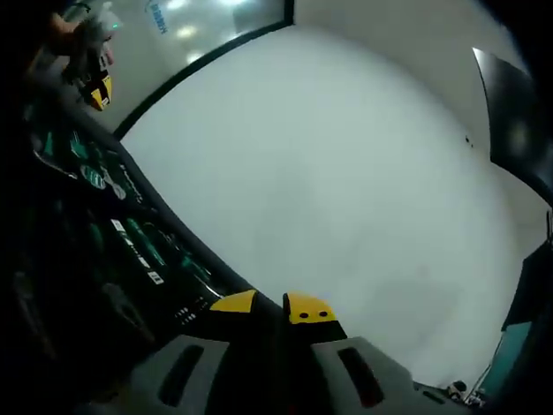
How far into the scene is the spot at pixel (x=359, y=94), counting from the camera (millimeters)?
753 mm.
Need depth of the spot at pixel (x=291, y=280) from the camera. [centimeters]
57.8 cm.
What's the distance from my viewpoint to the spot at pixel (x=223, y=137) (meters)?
0.691 m.
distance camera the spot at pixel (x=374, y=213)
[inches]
24.5 in.
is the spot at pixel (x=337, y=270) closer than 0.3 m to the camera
No.
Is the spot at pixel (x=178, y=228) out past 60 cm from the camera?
No.
